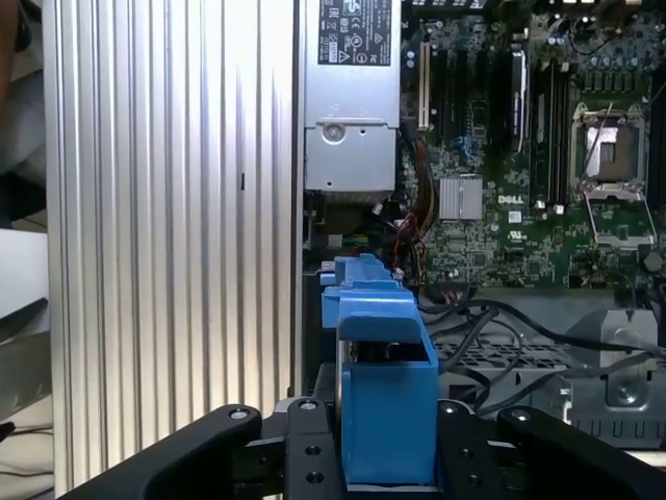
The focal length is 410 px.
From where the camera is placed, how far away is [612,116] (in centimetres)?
42.3

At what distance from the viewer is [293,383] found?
0.951 ft

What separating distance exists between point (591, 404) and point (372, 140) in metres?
0.30

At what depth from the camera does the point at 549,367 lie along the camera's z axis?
1.185 ft

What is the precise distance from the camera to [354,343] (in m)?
0.10

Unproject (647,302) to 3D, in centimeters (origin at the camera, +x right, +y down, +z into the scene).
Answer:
(33.8, 5.0, 43.6)

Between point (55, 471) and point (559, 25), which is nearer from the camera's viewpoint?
point (559, 25)

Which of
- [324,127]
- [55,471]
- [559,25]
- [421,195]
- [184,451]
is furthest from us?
[55,471]

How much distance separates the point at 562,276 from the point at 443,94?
0.23m

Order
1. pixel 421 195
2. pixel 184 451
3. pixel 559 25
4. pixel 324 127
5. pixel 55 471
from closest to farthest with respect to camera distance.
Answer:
pixel 184 451 → pixel 324 127 → pixel 421 195 → pixel 559 25 → pixel 55 471

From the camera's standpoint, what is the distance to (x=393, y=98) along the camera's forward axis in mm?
284

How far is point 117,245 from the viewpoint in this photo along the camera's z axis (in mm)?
453

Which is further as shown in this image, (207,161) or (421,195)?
(207,161)

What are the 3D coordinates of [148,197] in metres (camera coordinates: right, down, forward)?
(-0.200, -0.063, 0.447)

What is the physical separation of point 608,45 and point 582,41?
29 mm

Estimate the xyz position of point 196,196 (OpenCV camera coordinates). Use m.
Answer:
(-0.149, -0.065, 0.450)

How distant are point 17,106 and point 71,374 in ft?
1.41

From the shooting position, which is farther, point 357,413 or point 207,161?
point 207,161

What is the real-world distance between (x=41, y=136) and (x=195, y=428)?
0.70 metres

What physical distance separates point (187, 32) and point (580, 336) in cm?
50.5

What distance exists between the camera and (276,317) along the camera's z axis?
0.46 meters

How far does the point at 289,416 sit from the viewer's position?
0.11m

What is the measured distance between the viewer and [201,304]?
45.3 centimetres
